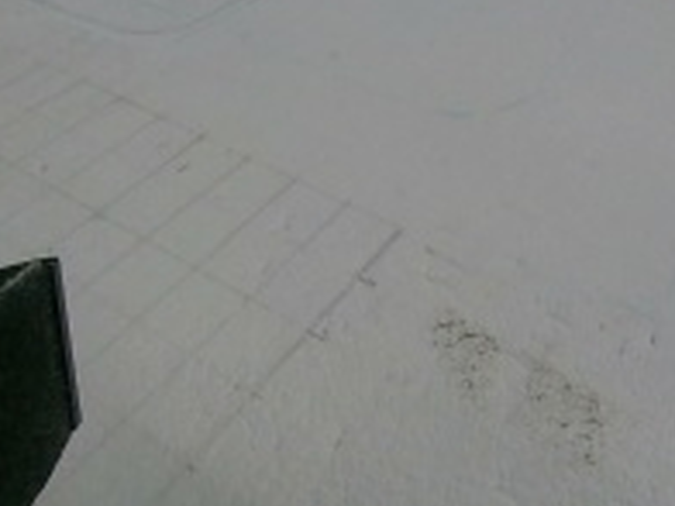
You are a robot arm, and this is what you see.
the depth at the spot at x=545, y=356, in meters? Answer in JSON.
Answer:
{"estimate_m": 0.194}
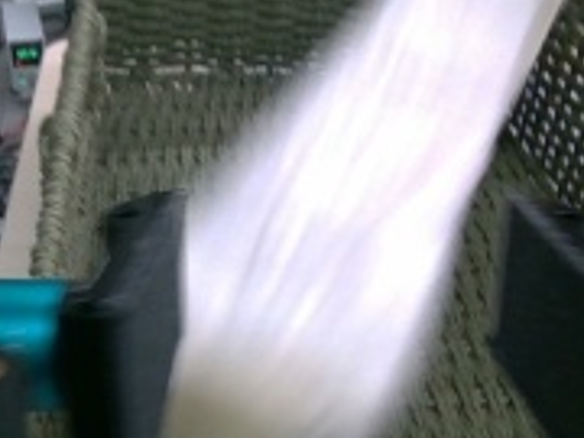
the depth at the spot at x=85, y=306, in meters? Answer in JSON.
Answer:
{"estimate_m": 0.075}
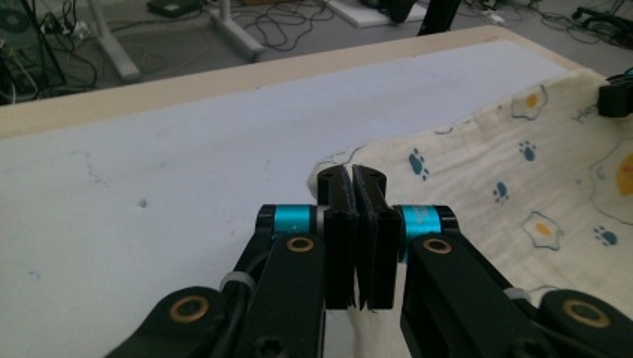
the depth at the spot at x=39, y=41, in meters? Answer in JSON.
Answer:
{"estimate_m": 1.158}
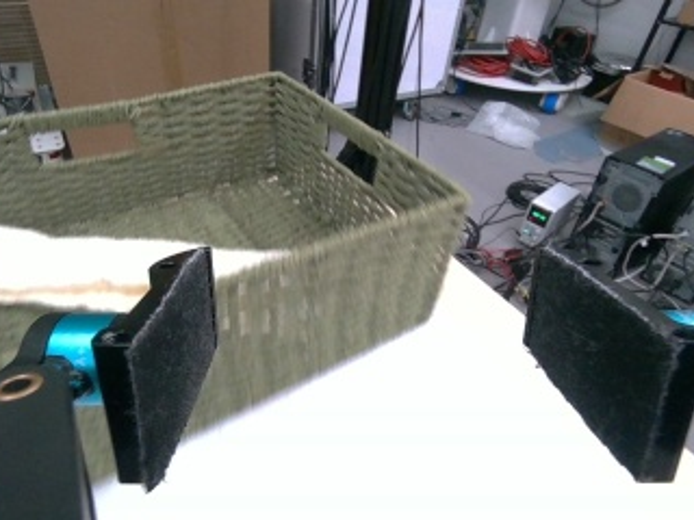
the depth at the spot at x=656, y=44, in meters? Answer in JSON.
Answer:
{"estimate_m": 2.614}
